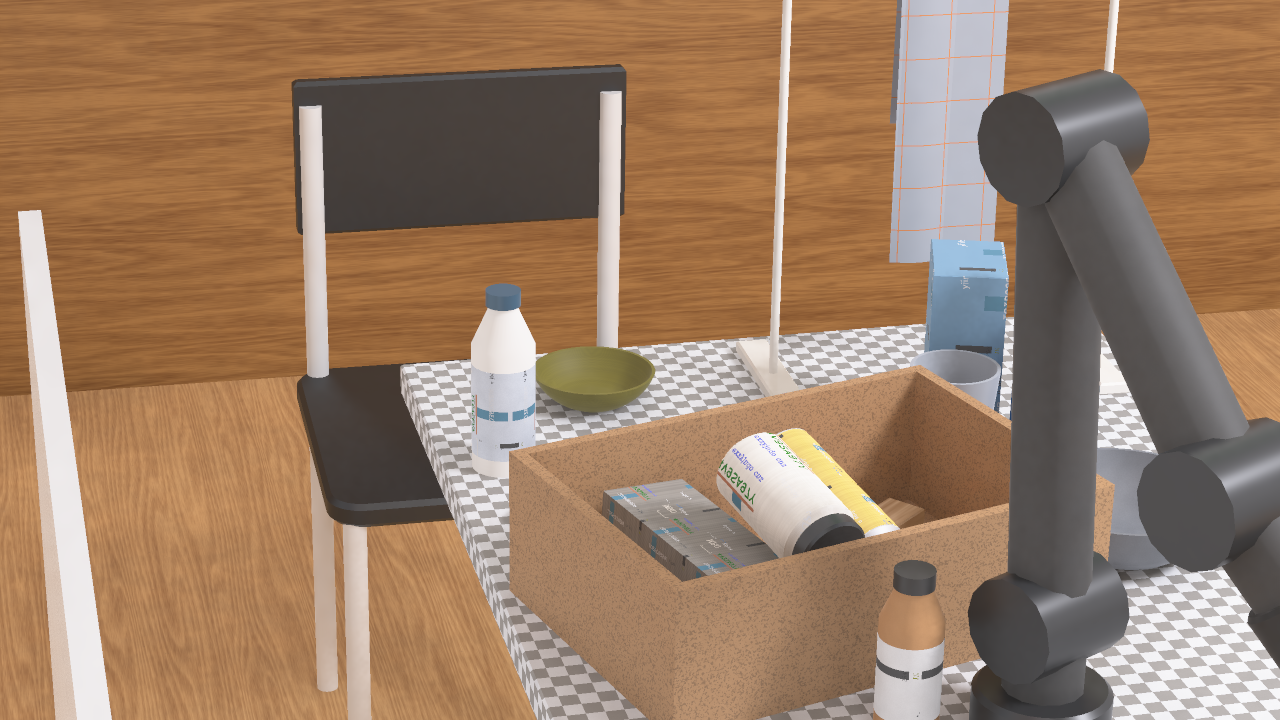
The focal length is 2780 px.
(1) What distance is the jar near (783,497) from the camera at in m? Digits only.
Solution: 2.02
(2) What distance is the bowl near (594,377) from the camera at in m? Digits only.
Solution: 2.55
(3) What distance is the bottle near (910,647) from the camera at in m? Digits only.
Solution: 1.94
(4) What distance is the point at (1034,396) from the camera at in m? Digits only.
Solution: 1.88
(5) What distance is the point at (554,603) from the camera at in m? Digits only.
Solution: 2.11
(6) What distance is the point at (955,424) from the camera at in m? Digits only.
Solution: 2.25
